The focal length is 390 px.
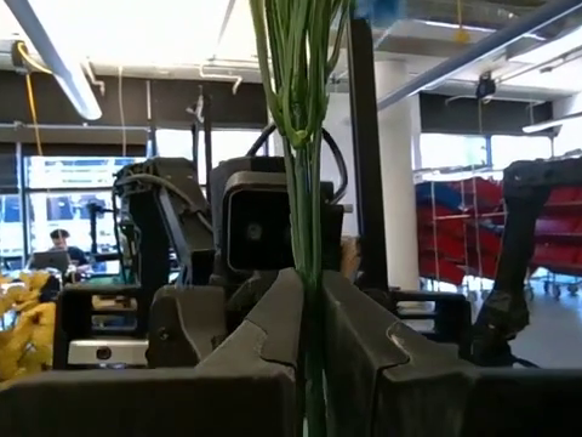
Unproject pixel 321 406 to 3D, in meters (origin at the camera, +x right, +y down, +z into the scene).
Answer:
(0.007, 0.045, 0.093)

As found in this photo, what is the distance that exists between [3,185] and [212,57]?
2.470 metres

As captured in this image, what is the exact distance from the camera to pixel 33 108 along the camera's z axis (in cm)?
385.7

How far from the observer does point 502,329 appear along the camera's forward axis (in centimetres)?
70.5

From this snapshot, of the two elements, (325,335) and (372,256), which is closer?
(325,335)

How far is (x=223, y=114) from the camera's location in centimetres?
466.9

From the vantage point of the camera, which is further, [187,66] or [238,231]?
[187,66]

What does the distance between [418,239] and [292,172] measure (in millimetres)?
4809

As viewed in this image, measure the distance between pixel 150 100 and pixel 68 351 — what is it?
461.8cm

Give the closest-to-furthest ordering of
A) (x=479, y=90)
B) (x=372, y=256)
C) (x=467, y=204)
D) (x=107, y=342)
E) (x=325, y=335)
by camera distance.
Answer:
1. (x=325, y=335)
2. (x=107, y=342)
3. (x=372, y=256)
4. (x=467, y=204)
5. (x=479, y=90)

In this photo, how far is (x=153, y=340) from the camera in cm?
15.4

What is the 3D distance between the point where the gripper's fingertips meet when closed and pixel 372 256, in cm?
53.7

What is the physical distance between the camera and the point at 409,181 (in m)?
4.705

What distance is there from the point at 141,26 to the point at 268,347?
410.9cm

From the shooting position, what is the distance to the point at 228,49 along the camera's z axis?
4.058 metres

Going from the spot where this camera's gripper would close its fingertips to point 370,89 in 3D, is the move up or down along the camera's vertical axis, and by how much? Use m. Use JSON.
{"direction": "up", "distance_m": 0.228}

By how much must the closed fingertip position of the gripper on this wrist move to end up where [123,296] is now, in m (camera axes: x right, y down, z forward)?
(-0.085, 0.017, 0.070)

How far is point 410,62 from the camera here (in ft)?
14.899

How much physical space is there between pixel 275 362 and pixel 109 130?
4.599 metres

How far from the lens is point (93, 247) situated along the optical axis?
3.425m

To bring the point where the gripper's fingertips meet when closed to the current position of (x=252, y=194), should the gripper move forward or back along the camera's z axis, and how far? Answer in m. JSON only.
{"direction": "forward", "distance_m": 0.081}

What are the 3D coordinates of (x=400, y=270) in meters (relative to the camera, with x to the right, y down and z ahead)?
(1.255, 0.594, 4.559)

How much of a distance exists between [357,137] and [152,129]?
13.414 feet

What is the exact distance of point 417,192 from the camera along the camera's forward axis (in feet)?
15.708

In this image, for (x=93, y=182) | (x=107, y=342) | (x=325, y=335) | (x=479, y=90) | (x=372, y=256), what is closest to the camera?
(x=325, y=335)

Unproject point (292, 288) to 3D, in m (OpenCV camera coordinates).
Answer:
(0.000, 0.016, 0.092)

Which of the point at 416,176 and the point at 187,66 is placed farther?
the point at 416,176
